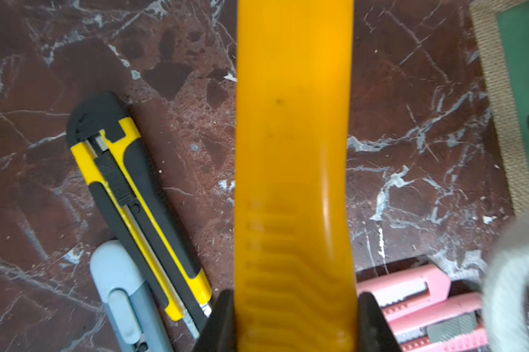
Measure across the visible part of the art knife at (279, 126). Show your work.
Real span ≈ 2.6 cm
Opposite edges: (236, 127), (348, 126)
Apparent span = √((348 − 236)² + (127 − 126)²) = 112 px
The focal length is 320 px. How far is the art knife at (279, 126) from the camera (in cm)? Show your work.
Depth = focal length × real span ÷ apparent span = 320 × 2.6 ÷ 112 = 7.4 cm
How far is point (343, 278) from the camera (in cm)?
7.7
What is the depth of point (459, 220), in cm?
22.5
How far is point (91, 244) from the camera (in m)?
0.210
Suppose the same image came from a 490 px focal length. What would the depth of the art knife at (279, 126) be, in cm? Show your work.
Depth = focal length × real span ÷ apparent span = 490 × 2.6 ÷ 112 = 11.4 cm
